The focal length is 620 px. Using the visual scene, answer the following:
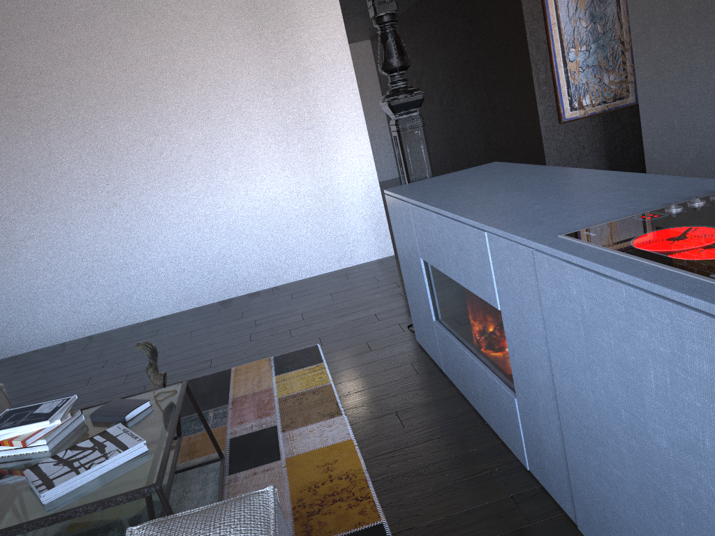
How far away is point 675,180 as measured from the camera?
5.89 ft

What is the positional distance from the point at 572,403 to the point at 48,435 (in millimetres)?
1647

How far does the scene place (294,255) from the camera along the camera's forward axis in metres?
5.26

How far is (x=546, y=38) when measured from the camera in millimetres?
5258

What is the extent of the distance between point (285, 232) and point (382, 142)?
6282 mm

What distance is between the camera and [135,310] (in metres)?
5.12

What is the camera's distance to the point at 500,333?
197 centimetres

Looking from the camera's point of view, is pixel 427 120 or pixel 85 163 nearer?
pixel 85 163

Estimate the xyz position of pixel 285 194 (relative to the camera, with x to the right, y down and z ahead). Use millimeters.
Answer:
(-595, -645, 5145)

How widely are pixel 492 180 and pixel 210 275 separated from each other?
317 cm

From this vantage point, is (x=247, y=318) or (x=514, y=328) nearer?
(x=514, y=328)

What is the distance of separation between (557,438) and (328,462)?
96 centimetres

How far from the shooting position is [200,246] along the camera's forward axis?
5108mm

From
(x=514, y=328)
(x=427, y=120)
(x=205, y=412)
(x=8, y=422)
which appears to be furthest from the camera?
(x=427, y=120)

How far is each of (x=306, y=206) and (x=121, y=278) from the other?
5.32 feet

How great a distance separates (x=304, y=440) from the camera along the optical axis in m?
2.55

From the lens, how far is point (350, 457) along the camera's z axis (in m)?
2.34

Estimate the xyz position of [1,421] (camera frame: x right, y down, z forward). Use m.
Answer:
(-1.22, 0.51, 2.12)

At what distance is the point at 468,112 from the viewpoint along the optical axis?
276 inches

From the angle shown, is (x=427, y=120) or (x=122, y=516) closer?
(x=122, y=516)

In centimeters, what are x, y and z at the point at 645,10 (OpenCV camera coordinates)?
(201, -183, 432)

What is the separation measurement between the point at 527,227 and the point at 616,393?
52cm

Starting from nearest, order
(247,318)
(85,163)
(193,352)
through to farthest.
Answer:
(193,352) → (247,318) → (85,163)
